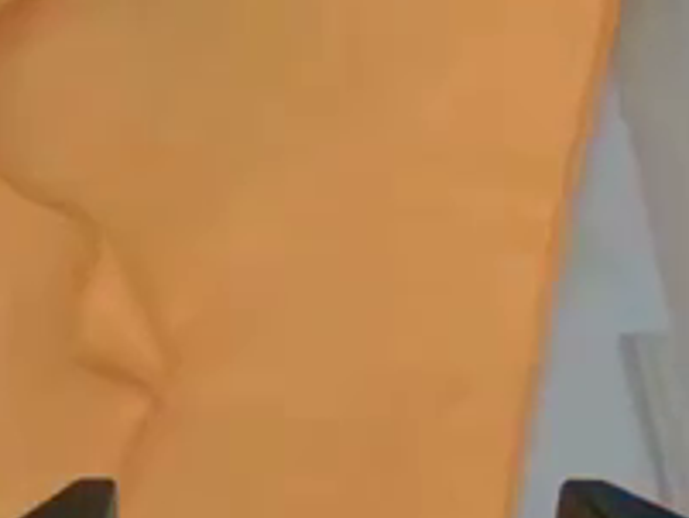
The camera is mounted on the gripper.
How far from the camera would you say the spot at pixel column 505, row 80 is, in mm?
around 429mm

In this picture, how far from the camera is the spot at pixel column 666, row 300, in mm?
around 408mm

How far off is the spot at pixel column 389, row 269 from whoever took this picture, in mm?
around 403mm

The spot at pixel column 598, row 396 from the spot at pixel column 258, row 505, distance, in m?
around 0.124m

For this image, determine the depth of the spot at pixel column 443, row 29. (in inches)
around 17.1in

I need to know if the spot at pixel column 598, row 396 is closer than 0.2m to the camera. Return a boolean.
false

